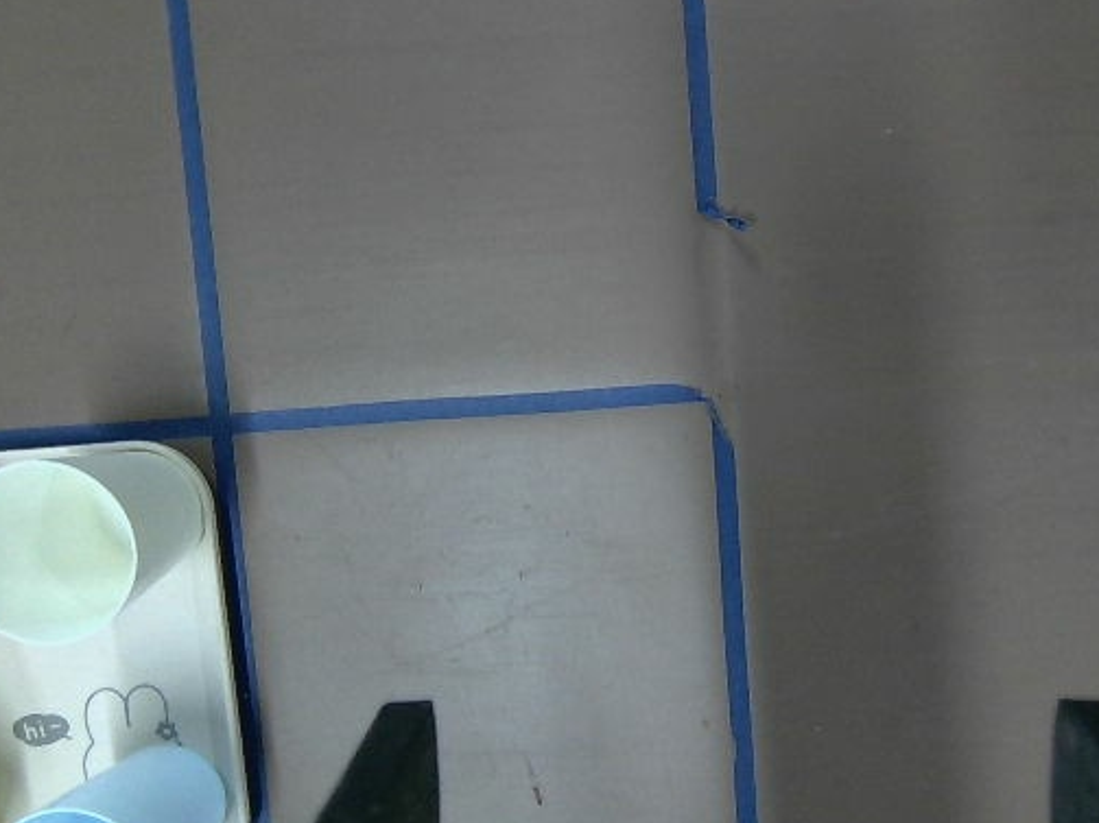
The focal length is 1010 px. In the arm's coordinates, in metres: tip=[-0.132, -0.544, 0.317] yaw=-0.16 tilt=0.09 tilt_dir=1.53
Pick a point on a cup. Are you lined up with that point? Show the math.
Cup: pixel (75, 533)
Going straight down, the gripper lands at: (715, 459)
Offset right in the picture ≈ -0.309 m
Offset up in the picture ≈ -0.032 m
Picture right, in the arm's axes = (cos(yaw), sin(yaw)) = (cos(-0.16), sin(-0.16)) = (0.987, -0.159)
Picture up, in the arm's axes = (-sin(yaw), cos(yaw)) = (0.159, 0.987)
Move = offset right * picture right + offset up * picture up = -0.309 * (0.987, -0.159) + (-0.032) * (0.159, 0.987) = (-0.310, 0.018) m
Target = tip + move = (-0.132, -0.544) + (-0.310, 0.018) = (-0.442, -0.526) m
Distance to move = sqrt((-0.310)^2 + 0.018^2) = 0.311 m
Lined up (within 0.02 m)? 0.311 >= 0.02, so no
